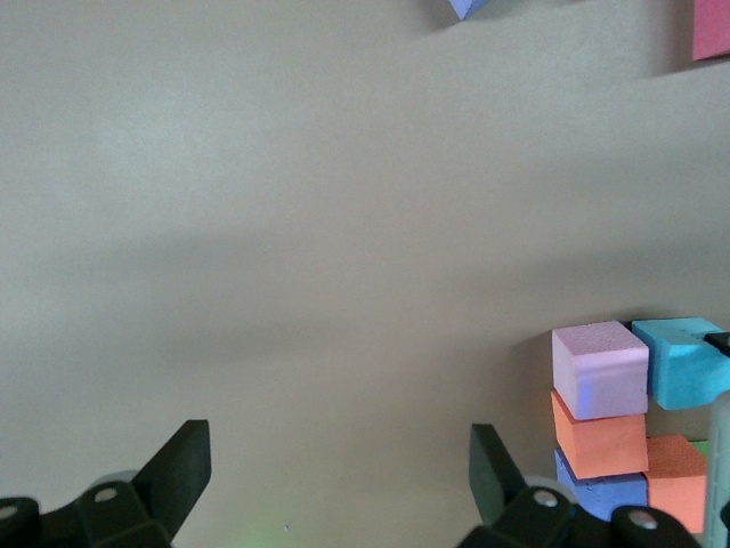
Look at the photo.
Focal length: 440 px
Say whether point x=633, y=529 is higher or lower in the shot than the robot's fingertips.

lower

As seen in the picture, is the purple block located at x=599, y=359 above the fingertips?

yes

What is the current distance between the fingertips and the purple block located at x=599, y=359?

286 mm

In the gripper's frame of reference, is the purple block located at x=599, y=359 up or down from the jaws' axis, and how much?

down: 22 mm

